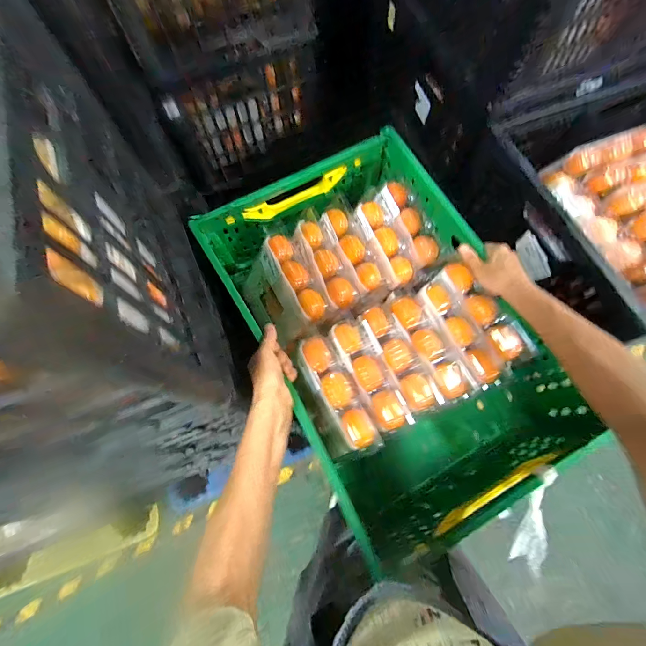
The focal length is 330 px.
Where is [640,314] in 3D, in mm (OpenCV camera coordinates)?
(406, -10, 419)

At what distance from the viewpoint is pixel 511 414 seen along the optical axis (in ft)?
2.00

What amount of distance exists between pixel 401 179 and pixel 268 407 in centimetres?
49.8

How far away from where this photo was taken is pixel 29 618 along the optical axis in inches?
52.93

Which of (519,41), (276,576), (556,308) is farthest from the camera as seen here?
(276,576)

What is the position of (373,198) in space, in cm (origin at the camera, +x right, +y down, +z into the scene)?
(10.2, -25.0, 65.8)

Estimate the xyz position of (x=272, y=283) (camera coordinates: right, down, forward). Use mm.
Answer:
(-94, -74, 611)

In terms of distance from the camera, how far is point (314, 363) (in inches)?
20.18

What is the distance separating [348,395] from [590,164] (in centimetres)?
58.5

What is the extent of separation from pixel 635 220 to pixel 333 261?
49.8 cm

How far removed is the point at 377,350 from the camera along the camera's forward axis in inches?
20.65

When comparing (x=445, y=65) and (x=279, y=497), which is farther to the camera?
(x=279, y=497)

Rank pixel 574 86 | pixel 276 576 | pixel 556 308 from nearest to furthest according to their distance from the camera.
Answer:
pixel 556 308 < pixel 574 86 < pixel 276 576

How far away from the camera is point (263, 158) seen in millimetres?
875

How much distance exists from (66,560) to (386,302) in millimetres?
1751

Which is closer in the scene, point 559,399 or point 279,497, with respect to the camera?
point 559,399

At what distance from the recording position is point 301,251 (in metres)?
0.61

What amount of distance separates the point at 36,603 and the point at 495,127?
7.547 ft

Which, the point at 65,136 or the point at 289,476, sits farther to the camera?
the point at 289,476

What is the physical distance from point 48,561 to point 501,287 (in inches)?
73.77

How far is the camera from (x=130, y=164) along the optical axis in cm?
39.0

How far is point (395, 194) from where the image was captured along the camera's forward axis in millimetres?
623

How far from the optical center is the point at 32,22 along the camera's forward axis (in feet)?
0.92
